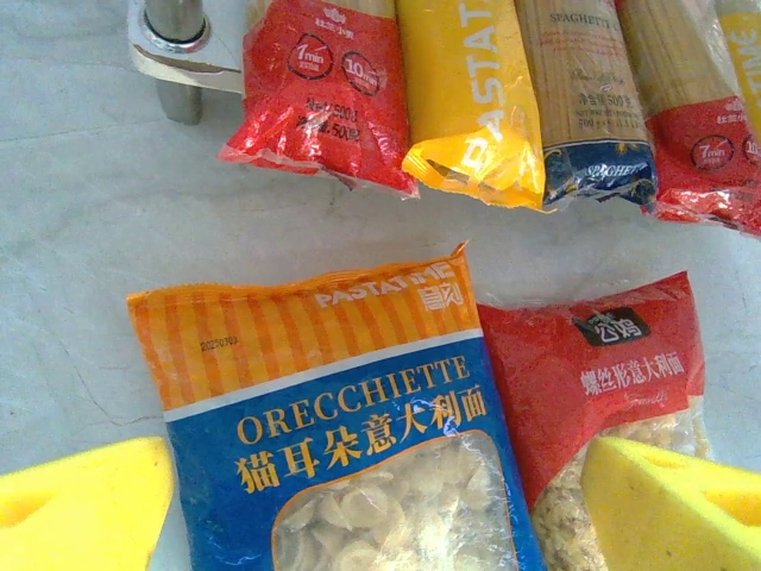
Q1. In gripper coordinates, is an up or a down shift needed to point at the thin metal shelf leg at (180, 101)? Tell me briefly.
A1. Move the gripper up.

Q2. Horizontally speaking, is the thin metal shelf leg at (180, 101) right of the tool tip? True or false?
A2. False

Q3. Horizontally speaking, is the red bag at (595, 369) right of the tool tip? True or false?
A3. True

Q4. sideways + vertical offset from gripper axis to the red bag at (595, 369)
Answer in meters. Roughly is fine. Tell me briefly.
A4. It's 0.13 m right and 0.09 m down.

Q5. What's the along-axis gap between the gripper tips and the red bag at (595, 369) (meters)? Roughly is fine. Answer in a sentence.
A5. The gripper's remaining advance to be level with the red bag at (595, 369) is 0.15 m.

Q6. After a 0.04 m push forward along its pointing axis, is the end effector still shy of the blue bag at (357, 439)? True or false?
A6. True

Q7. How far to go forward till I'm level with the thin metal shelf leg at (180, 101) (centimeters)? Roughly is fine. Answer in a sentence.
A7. The forward distance from the fingertips along the gripper's pointing direction to the thin metal shelf leg at (180, 101) is 21 cm.

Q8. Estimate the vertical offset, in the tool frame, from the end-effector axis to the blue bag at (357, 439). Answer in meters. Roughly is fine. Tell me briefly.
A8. You'd move 0.08 m down.

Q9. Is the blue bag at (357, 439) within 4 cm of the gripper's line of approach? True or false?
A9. False

